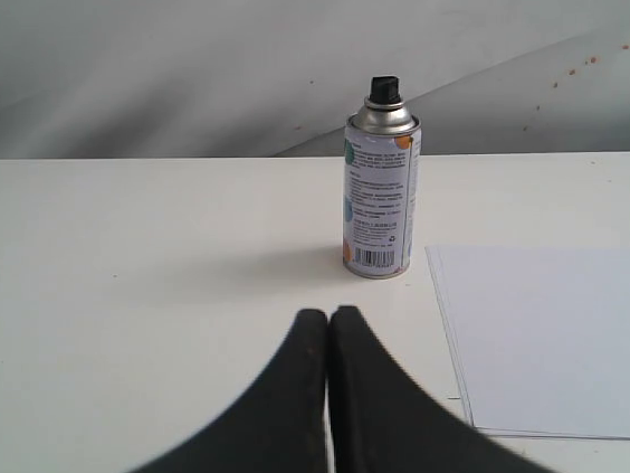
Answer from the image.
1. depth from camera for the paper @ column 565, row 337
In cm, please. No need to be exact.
40 centimeters.
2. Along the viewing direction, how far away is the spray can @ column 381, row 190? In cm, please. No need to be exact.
44 centimeters.
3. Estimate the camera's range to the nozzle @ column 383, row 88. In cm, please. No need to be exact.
41 centimeters.
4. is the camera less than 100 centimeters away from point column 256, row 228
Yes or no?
Yes.
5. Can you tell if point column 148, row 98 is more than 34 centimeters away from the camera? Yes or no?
Yes.
